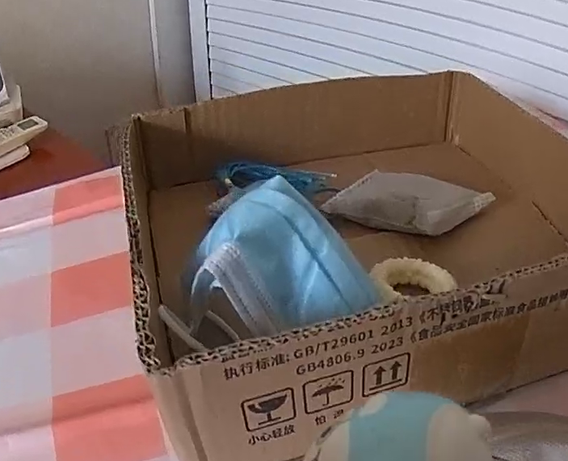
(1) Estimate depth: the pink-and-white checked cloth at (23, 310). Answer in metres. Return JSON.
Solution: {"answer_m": 0.352}
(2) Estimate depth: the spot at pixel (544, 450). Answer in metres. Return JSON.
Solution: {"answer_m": 0.205}
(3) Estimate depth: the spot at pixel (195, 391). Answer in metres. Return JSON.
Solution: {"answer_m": 0.202}
